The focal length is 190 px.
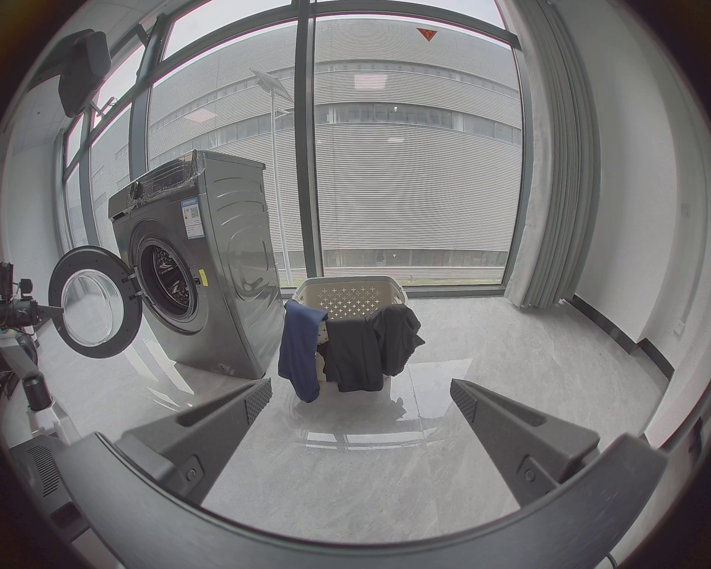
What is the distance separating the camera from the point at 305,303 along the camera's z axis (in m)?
0.755

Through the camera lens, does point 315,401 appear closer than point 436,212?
Yes

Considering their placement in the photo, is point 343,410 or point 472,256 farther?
point 472,256

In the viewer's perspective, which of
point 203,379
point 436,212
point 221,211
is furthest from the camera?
point 436,212

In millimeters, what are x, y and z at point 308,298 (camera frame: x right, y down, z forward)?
(-193, 59, 772)

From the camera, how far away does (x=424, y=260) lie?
1291mm

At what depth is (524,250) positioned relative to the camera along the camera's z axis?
3.263 feet

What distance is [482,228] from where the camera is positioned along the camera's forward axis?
1179mm

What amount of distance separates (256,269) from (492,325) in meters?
1.264

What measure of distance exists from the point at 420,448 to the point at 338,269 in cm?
110.0

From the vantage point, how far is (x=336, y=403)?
628mm

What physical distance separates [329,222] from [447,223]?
77.1 centimetres

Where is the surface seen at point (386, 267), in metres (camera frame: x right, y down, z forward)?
(0.211, -0.117, 1.315)

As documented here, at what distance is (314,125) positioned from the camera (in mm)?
919

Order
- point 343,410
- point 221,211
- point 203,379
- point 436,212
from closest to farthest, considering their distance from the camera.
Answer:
1. point 221,211
2. point 343,410
3. point 203,379
4. point 436,212

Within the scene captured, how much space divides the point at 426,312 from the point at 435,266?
14.26 inches

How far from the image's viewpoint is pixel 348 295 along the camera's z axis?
811 mm

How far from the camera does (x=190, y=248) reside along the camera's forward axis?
443mm

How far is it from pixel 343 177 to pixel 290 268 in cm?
69.4

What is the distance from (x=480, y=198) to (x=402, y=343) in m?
1.155

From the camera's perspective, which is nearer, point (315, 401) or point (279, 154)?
point (315, 401)

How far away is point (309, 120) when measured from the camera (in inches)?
33.20

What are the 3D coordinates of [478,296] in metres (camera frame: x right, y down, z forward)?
(0.908, 0.094, 1.288)
